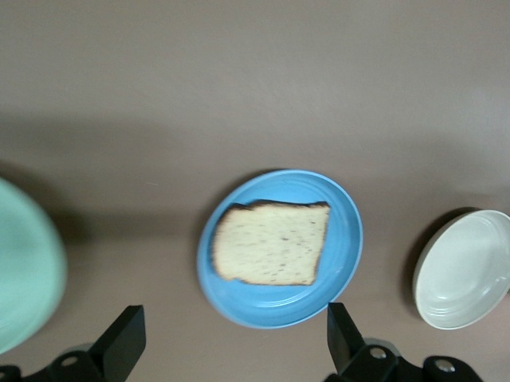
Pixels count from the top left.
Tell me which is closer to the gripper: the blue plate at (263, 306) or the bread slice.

The answer is the bread slice.

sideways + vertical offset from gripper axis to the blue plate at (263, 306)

It's 1.7 cm to the right and 9.3 cm down in the gripper's frame.

